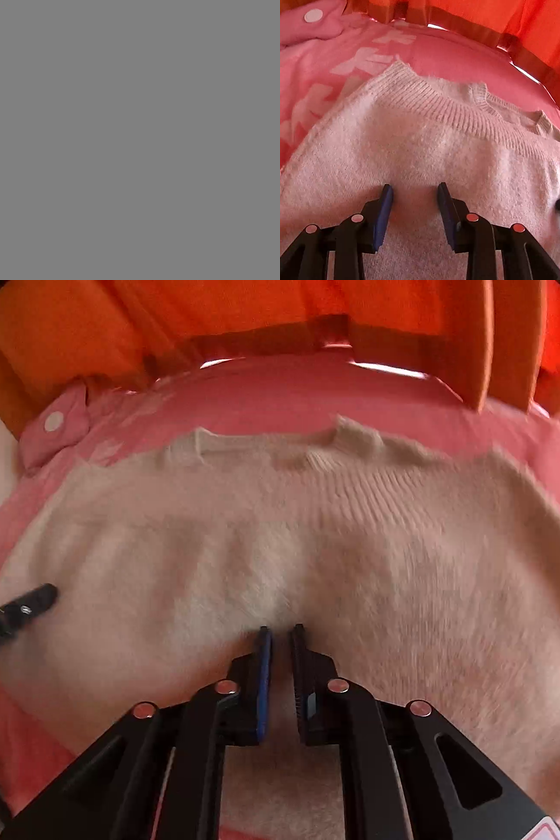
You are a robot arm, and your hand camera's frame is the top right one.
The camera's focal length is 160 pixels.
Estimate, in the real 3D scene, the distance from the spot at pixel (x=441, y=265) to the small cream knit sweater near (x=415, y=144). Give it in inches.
4.1 in.

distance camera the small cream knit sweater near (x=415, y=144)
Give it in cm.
14.3 cm.

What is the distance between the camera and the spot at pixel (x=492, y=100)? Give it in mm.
243 mm.

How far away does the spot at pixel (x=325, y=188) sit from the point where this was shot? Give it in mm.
108 mm.

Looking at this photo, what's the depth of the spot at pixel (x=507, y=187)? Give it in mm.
131 mm.

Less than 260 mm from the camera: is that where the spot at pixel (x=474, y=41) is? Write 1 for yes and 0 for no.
0

